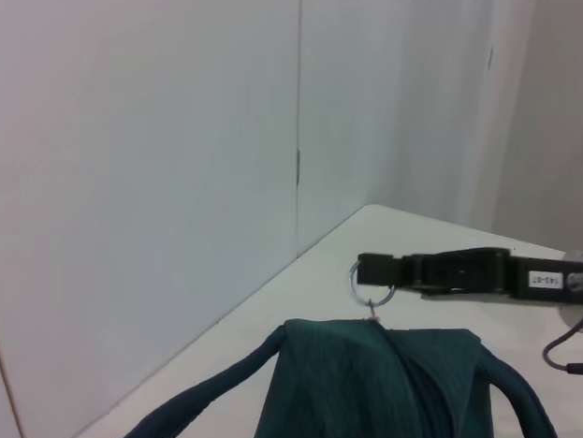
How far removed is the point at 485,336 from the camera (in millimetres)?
614

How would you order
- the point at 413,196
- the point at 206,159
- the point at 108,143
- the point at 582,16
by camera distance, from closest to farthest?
the point at 108,143
the point at 206,159
the point at 413,196
the point at 582,16

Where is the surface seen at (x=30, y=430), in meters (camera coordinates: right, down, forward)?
(-0.201, 0.163, 0.440)

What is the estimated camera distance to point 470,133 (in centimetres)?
125.6

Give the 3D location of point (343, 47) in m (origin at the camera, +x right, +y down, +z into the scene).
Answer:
(0.062, -0.204, 0.682)

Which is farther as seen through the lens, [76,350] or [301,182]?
[301,182]

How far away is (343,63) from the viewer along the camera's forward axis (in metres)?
0.693

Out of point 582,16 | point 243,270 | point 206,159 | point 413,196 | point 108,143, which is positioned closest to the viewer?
point 108,143

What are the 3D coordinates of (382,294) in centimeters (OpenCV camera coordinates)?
(10.8, 9.0, 68.0)

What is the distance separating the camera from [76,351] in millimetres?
457

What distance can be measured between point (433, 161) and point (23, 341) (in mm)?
855

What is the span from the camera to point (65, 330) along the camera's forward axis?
0.441 m

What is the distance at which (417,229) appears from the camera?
82.0cm

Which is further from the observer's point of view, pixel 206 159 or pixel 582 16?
pixel 582 16

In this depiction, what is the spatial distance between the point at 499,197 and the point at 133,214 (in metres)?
1.406

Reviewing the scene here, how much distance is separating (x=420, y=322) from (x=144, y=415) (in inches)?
12.06

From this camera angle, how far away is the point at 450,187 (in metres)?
1.246

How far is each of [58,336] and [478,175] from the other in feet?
3.942

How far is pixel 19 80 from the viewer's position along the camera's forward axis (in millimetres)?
351

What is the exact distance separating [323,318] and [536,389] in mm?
221

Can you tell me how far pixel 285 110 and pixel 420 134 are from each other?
44.8 cm

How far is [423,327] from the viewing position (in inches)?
24.67

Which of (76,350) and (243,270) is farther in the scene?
(243,270)
